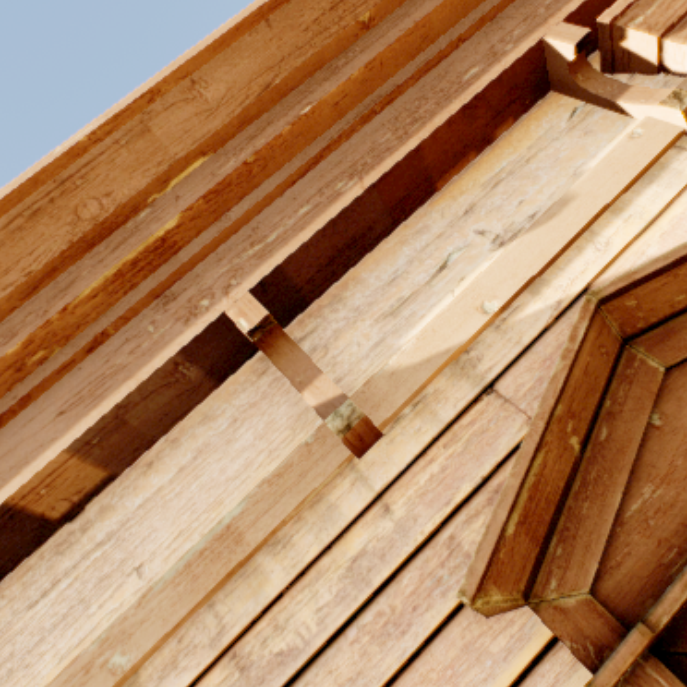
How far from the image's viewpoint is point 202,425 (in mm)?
1884

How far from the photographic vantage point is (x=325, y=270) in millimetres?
1924

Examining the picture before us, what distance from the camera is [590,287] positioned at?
1.58m

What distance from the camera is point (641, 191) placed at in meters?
1.67

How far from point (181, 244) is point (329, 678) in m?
1.31

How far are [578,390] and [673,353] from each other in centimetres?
26

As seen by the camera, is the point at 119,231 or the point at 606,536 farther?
the point at 119,231

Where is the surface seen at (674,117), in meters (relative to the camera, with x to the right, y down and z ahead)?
(1.03, -0.70, 1.69)

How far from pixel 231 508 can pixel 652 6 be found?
6.80ft

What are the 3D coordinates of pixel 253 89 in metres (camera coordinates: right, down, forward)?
(-0.30, -0.87, 1.99)

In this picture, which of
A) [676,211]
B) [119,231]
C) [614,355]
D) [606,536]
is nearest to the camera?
[606,536]

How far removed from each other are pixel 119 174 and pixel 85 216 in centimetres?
17

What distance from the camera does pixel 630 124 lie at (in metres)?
1.82

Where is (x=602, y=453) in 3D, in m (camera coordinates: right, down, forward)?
(0.59, 0.25, 1.32)

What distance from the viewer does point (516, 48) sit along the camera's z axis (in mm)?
1915

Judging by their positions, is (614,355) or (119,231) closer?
(614,355)

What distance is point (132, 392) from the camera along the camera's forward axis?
69.5 inches

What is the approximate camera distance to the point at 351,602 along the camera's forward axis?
1414 mm

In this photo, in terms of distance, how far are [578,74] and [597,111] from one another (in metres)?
0.15

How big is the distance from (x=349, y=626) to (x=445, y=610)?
8.9 inches

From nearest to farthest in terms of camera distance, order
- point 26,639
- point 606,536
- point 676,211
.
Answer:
point 606,536
point 676,211
point 26,639

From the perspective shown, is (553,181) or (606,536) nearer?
(606,536)

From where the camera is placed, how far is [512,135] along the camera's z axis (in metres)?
2.02
